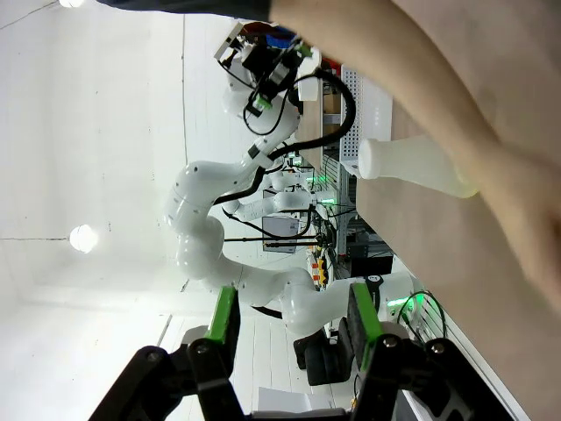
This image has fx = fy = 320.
(1) For this image, determine the depth of the point at (24,271). I need it in m. Digits only.
Solution: 3.44
(2) For the point at (58,277) and the point at (336,240), which is farther from the camera?
Solution: point at (58,277)
(3) Which has more distance from the camera: the point at (118,210) or the point at (55,291)?
Solution: point at (118,210)
(4) i need the depth for the point at (95,300)
I need it in m. Digits only.
Solution: 3.32
(5) How far is the point at (71,210) from me, looking through this camera (m)? Digits only.
Solution: 3.86
(6) Find the real distance, not the image one, between the point at (55,291) and the point at (58,277). I need it in m. Digits only.
Solution: 0.33
